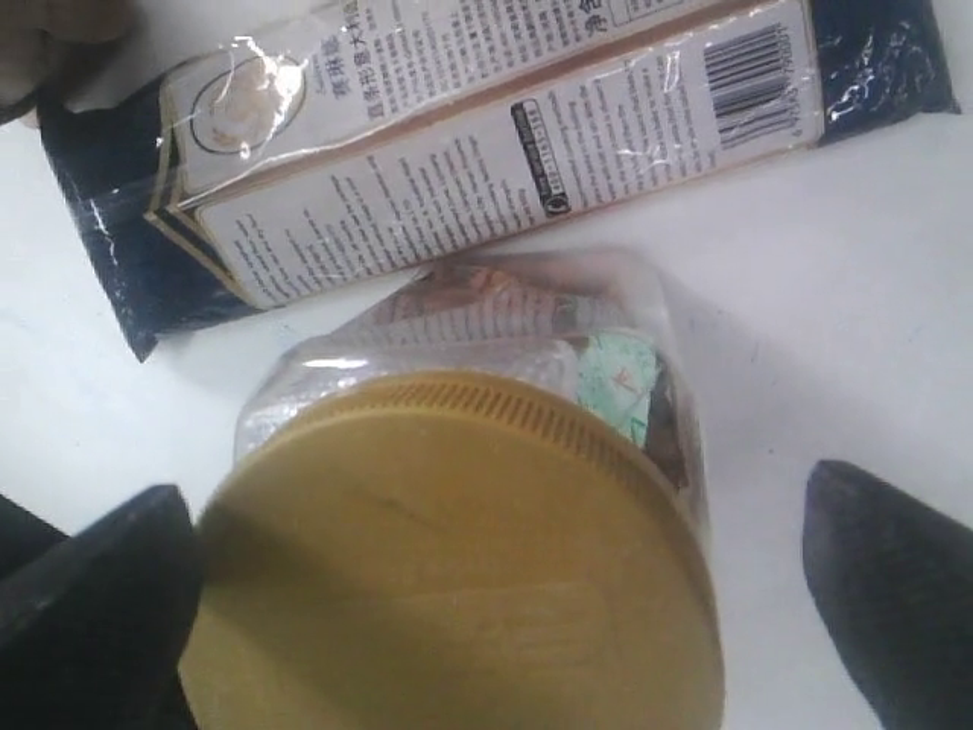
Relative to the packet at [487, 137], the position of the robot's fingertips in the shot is lower.
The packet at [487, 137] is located 14.8 cm from the end effector's fingertips.
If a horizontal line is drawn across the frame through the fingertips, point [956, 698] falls below it.
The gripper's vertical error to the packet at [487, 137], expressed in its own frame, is 4.9 cm up.
